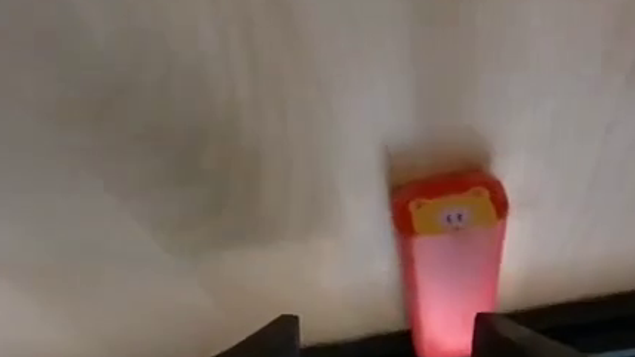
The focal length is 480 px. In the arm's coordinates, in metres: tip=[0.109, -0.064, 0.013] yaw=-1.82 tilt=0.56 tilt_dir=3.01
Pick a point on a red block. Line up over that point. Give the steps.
Red block: at (447, 268)
Spot straight below the gripper: (378, 250)
Offset right in the picture: about 0.015 m
Offset up in the picture: about 0.008 m (measured in the arm's xy plane; from this camera angle, the point appears below the landing spot)
Picture right, in the arm's axes = (cos(yaw), sin(yaw)) = (cos(-1.82), sin(-1.82)) = (-0.247, -0.969)
Picture up, in the arm's axes = (-sin(yaw), cos(yaw)) = (0.969, -0.247)
Move = offset right * picture right + offset up * picture up = 0.015 * (-0.247, -0.969) + 0.008 * (0.969, -0.247) = (0.004, -0.017) m
New position = tip + move = (0.109, -0.064) + (0.004, -0.017) = (0.113, -0.081) m
Length of the move = sqrt(0.004^2 + (-0.017)^2) = 0.017 m
Lined up to begin with (within 0.02 m)? 0.017 < 0.02, so yes
